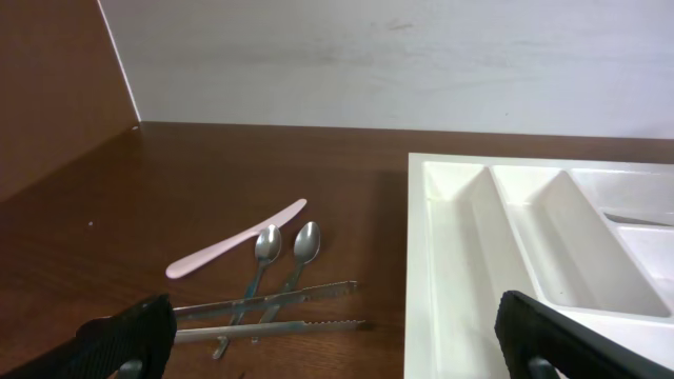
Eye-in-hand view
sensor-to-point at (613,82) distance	51cm.
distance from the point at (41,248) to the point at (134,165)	19cm.
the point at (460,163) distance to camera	40cm.
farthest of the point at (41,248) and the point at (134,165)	The point at (134,165).
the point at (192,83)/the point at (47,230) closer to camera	The point at (47,230).
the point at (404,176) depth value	48cm.
